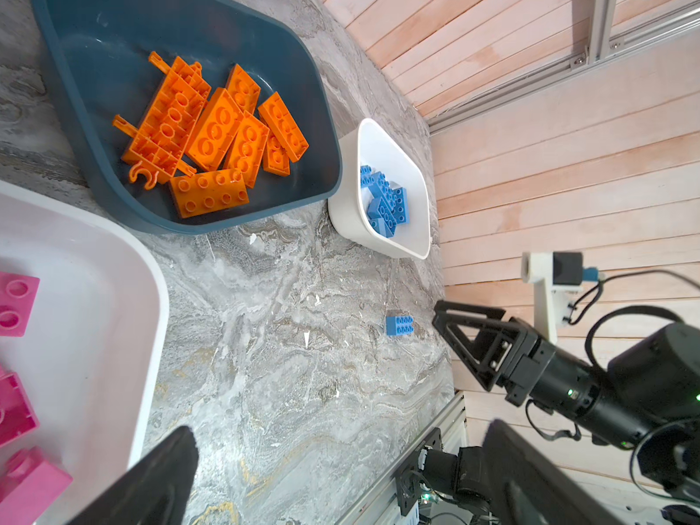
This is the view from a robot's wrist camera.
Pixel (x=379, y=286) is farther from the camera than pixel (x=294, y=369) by 0.18 m.
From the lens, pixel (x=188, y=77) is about 0.25 m away.
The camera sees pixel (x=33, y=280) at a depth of 0.16 m.
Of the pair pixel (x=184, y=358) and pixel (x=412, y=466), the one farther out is pixel (x=412, y=466).
